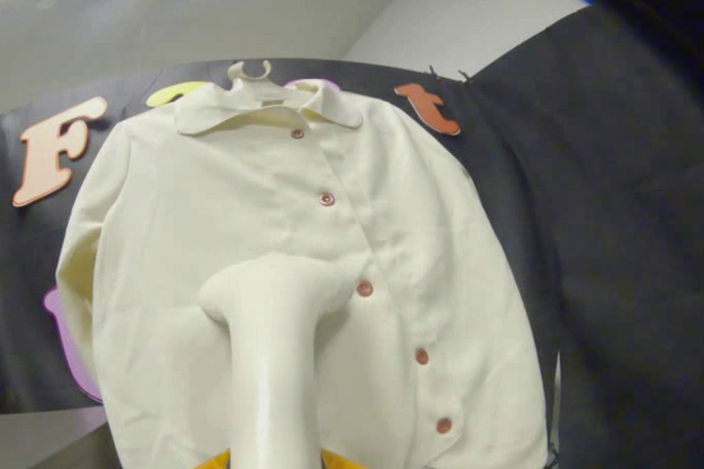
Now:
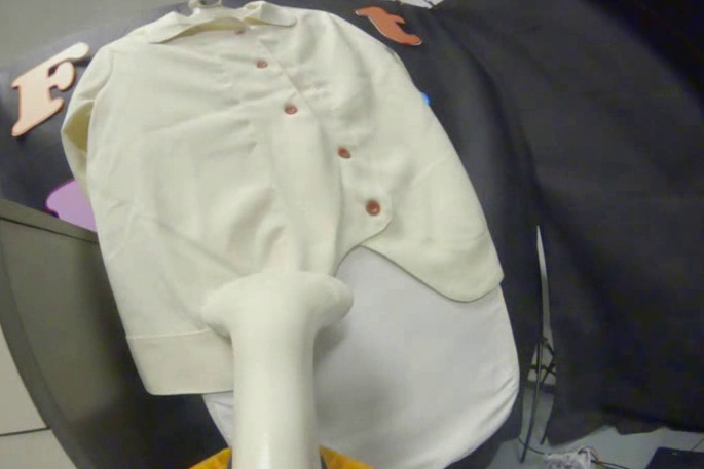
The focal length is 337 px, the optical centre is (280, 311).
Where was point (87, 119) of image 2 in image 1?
[92, 257]
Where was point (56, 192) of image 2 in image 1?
[53, 292]
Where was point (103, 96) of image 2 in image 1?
[113, 223]
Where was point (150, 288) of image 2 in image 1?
out of view
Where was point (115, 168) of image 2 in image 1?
[133, 356]
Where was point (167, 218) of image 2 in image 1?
[208, 442]
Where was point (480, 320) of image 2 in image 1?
out of view
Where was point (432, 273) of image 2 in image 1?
out of view
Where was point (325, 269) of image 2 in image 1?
out of view
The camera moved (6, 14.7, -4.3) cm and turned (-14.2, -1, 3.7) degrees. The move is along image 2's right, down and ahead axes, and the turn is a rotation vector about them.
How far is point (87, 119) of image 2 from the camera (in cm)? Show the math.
Match in image 1: (92, 257)
Lens distortion: too large to triangulate
Estimated depth: about 27.4 cm
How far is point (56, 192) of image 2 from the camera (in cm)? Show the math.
Match in image 1: (53, 292)
Lens distortion: too large to triangulate
Estimated depth: about 60.8 cm
